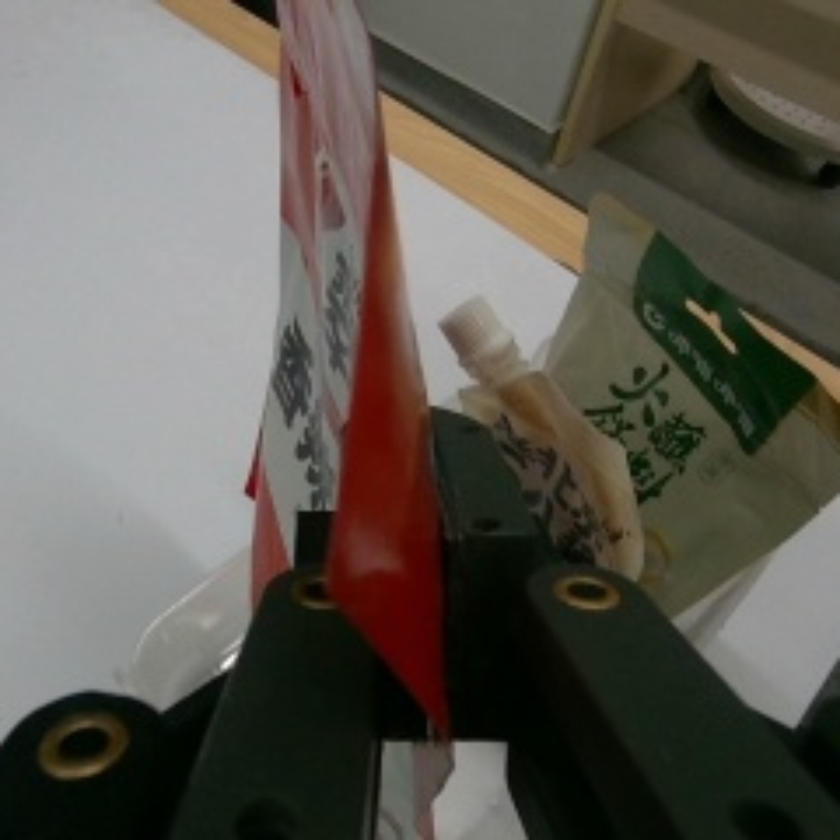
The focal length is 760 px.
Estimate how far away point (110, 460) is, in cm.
38.6
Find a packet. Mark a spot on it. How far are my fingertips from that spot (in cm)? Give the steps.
Where the fingertips would meet: at (401, 463), depth: about 11.2 cm
Packet: at (747, 446), depth: about 26.3 cm
Forward = object depth - fingertip depth = 26.3 - 11.2 = 15.1 cm
Right of the fingertips: about 13.2 cm
Down from the fingertips: about 0.3 cm
Straight-line distance = sqrt(forward^2 + right^2 + down^2) = sqrt(15.1^2 + 13.2^2 + 0.3^2) = 20.1 cm
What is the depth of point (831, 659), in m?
0.351
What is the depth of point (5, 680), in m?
0.315
